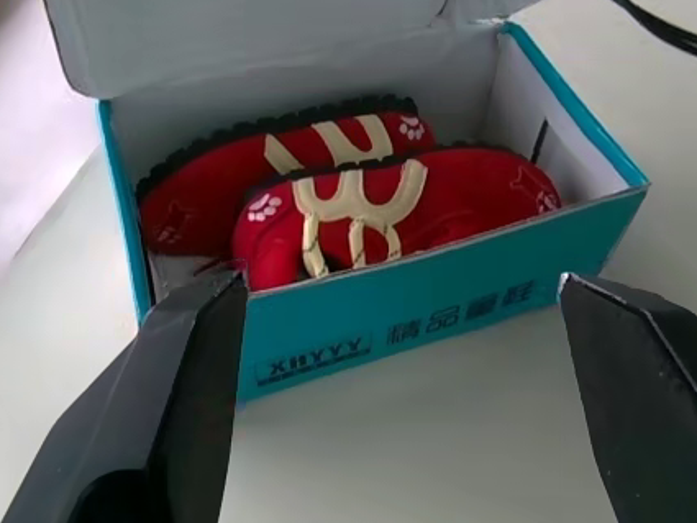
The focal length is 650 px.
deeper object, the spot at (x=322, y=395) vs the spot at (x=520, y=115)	The spot at (x=520, y=115).
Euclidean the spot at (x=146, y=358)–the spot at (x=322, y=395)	19.3 centimeters.
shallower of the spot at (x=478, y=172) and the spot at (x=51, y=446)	The spot at (x=51, y=446).
